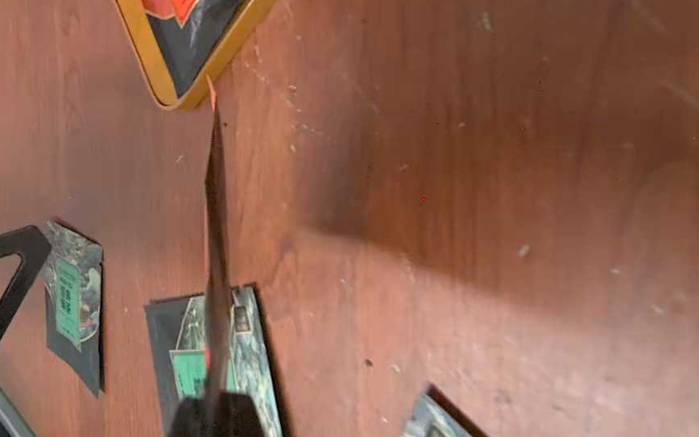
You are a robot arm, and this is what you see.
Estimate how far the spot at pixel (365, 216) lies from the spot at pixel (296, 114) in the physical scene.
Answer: About 42 mm.
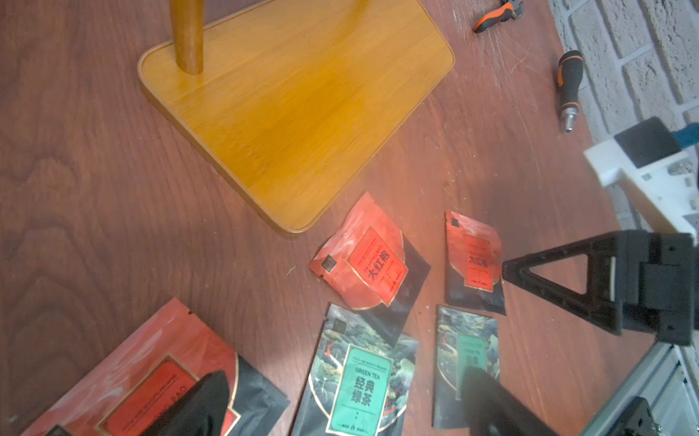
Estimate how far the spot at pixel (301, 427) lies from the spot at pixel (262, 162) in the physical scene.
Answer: About 160 mm.
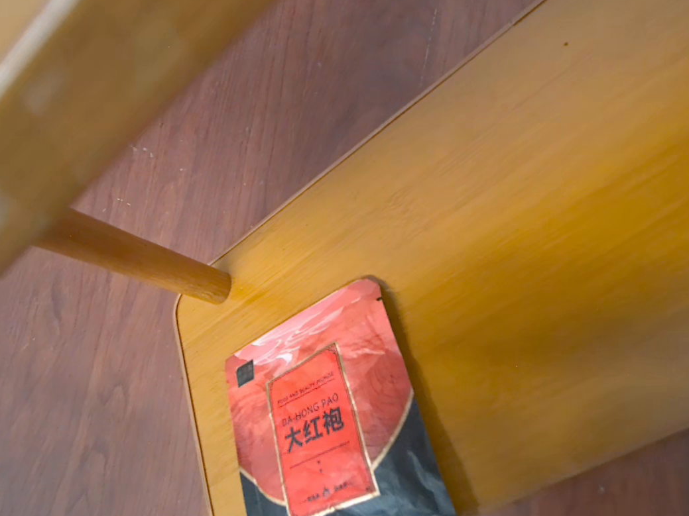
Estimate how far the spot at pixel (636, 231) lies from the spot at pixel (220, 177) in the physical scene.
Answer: About 194 mm.
